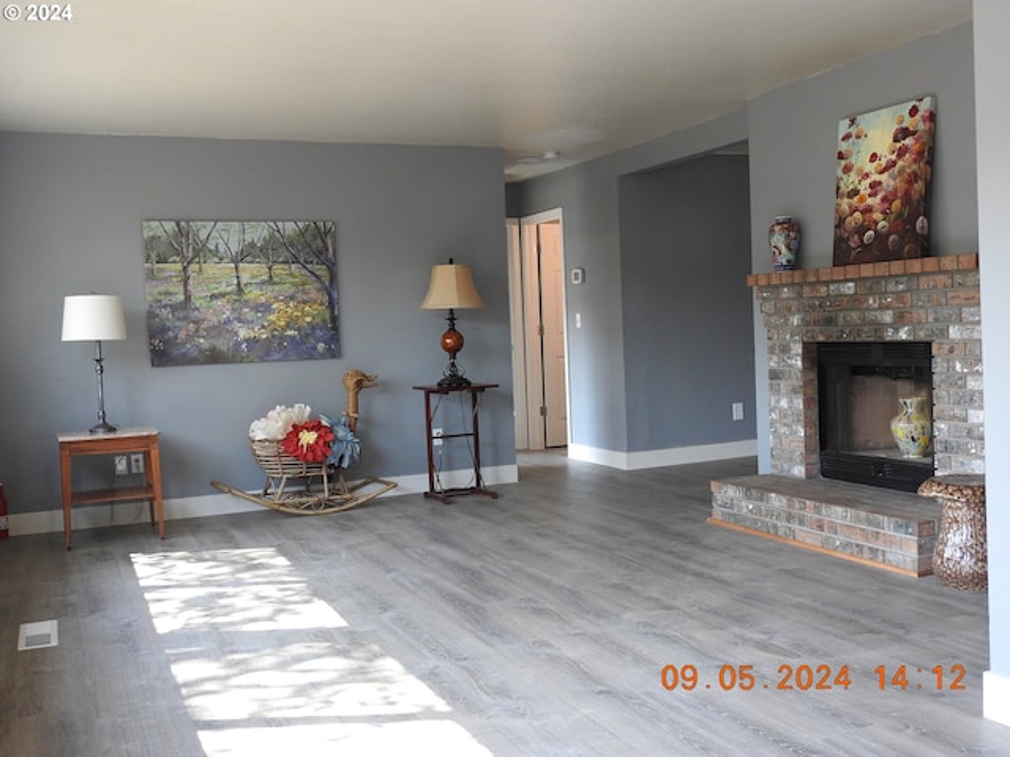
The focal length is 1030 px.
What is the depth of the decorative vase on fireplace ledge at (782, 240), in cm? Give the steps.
Endpoints: (784, 216), (784, 270)
Actual span ≈ 29.3 cm
Span in the image = 270 - 216 = 54 px
Distance = focal length * actual span / span in the image = 1030 * 29.3 / 54 = 558.9 cm
